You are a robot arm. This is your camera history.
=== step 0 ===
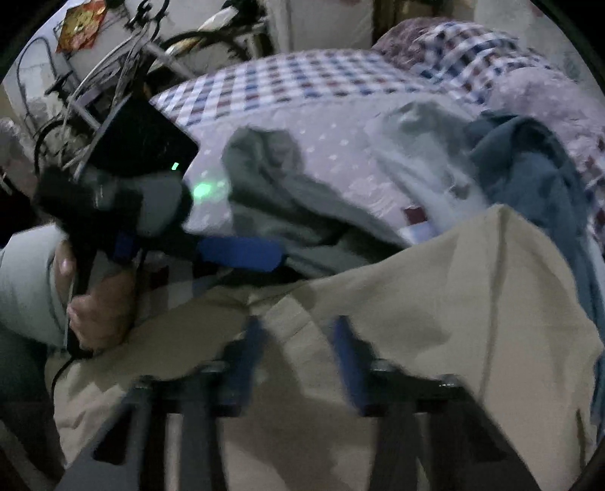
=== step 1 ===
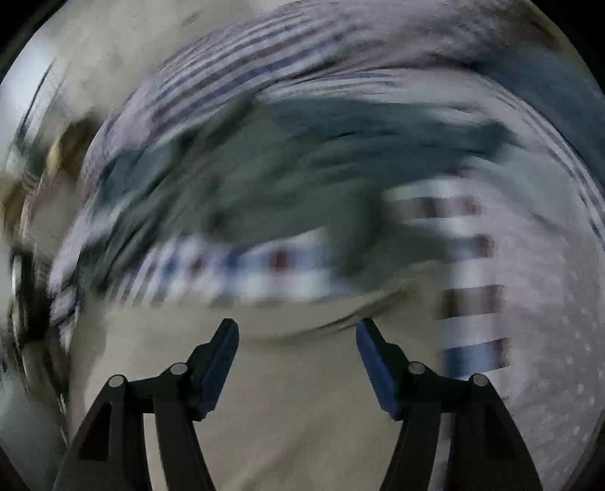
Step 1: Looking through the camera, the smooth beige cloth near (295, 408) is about 15.0cm away.
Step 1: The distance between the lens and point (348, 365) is 15.7cm.
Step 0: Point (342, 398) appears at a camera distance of 12.5cm.
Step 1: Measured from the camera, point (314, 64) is 39.3cm away.
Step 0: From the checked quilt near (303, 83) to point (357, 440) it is 55.6cm.
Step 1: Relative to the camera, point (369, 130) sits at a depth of 23.7cm.
